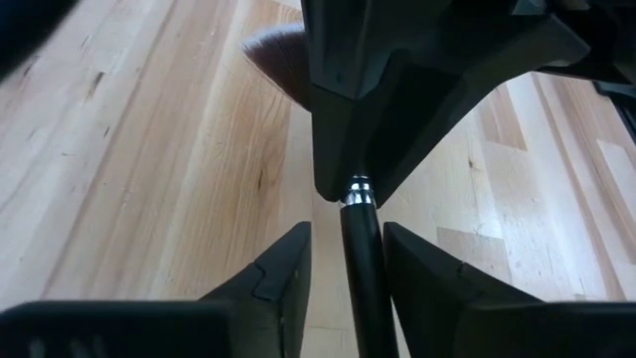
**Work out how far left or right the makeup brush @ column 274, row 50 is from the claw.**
2.4 cm left

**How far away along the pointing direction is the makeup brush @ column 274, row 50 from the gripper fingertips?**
1.2 cm

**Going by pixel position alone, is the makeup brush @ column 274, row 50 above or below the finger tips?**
above

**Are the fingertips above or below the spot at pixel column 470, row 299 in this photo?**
above

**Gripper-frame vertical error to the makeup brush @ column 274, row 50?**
6.0 cm up

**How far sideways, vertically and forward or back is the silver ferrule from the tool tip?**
0.3 cm right, then 1.4 cm up, then 0.4 cm forward

